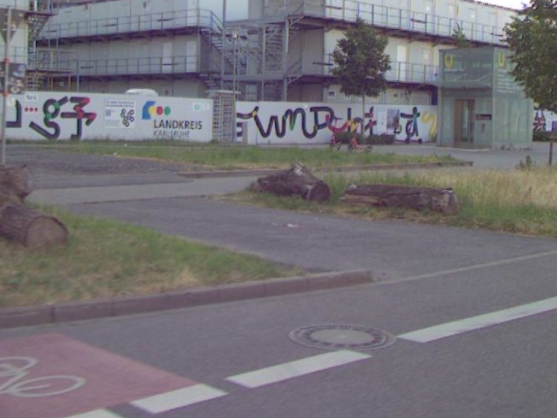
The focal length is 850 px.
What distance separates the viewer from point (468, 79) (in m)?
37.2

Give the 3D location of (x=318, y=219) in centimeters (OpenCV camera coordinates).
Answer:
(58, 14, 1288)

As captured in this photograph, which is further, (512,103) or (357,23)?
(357,23)

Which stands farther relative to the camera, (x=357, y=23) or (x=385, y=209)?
(x=357, y=23)

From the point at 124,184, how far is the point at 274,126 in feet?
83.2

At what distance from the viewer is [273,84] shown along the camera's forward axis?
1774 inches

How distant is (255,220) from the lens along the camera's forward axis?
40.8 feet

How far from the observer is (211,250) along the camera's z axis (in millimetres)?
9483

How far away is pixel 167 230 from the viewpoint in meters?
11.2

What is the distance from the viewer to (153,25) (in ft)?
186

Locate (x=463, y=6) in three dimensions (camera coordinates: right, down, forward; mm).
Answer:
(11466, -12185, 52917)

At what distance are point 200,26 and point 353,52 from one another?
1441 centimetres

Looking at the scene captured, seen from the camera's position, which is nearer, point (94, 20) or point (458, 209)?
point (458, 209)

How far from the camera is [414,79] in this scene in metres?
49.1

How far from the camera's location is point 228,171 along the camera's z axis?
19560mm

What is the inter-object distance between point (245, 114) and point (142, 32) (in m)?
20.5

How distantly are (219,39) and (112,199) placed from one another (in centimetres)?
4235

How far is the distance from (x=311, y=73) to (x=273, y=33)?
186 inches

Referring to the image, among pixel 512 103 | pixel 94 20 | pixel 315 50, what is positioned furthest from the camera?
pixel 94 20

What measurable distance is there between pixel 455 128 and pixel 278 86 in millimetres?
11225

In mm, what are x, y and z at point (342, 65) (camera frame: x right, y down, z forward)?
(3092, -6648, 40727)

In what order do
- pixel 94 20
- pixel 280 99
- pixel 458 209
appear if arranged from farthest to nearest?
pixel 94 20 > pixel 280 99 > pixel 458 209

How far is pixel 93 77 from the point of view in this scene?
6166 cm
